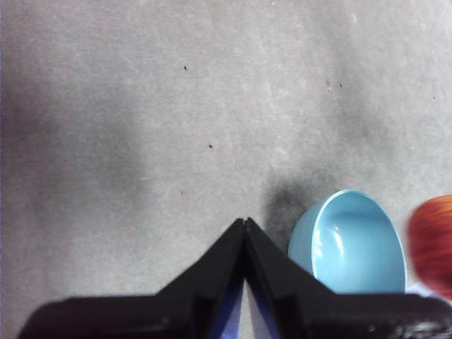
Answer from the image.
The forward distance from the fingertips along the tool axis to the blue bowl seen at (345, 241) is 0.192 m.
Measured left/right from the fingertips, the blue bowl sits 0.103 m right.
The Euclidean distance from the gripper fingertips to the apple is 0.180 m.
